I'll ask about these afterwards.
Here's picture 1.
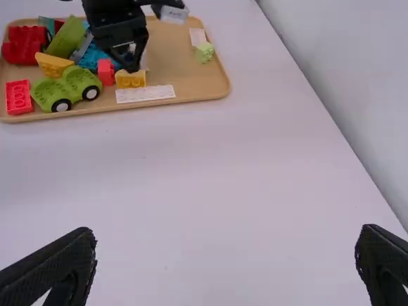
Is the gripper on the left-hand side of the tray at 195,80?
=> No
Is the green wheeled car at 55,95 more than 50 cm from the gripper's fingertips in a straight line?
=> No
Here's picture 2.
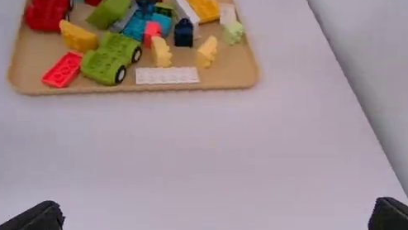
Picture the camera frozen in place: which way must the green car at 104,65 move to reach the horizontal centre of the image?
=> right
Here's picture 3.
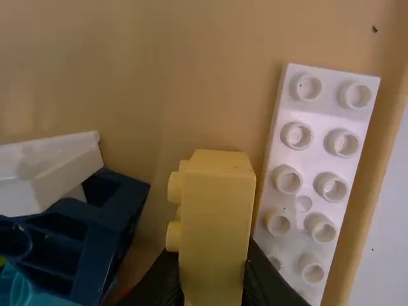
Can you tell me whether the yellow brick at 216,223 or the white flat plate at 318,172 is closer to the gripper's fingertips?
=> yellow brick
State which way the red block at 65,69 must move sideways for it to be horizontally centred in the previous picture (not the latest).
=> right
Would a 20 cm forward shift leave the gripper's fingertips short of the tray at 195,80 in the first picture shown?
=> Yes
